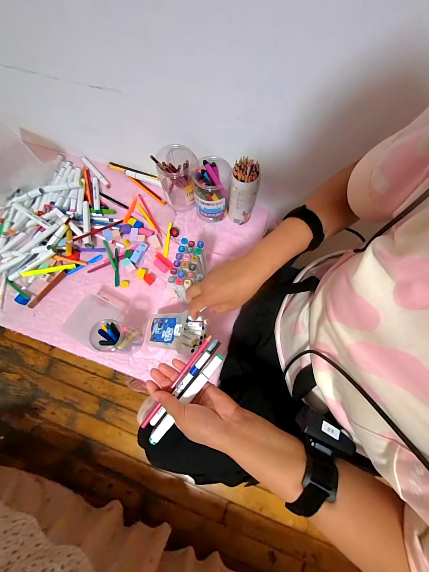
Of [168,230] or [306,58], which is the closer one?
[306,58]

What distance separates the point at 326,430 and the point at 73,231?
745mm

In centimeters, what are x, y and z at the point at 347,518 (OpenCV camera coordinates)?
(14.4, 25.2, 24.3)

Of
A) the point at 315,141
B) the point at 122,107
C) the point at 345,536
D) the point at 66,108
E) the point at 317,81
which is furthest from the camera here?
the point at 66,108

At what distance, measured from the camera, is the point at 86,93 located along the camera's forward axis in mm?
563

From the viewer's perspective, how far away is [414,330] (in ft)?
0.667

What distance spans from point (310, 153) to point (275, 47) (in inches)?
9.54

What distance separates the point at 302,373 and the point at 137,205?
636mm

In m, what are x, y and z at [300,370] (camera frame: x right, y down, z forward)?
(0.136, 0.134, 0.357)

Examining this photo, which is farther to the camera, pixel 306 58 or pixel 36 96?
pixel 36 96

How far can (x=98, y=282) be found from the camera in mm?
614

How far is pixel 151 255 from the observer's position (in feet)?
2.108

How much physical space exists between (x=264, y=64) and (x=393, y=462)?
1.841ft

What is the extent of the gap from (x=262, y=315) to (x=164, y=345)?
8.63 inches

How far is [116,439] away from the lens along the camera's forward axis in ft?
3.126

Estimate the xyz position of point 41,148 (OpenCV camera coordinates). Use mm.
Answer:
(-630, -501, 817)

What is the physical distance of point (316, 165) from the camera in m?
0.559

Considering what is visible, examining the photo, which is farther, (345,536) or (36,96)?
(36,96)

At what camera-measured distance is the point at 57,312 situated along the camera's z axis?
0.595 metres

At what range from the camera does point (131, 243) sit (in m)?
0.646

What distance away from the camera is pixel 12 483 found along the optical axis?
2.500ft

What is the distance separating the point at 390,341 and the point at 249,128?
50.2cm

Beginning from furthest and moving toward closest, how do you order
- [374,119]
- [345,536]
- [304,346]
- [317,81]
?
[374,119], [317,81], [304,346], [345,536]
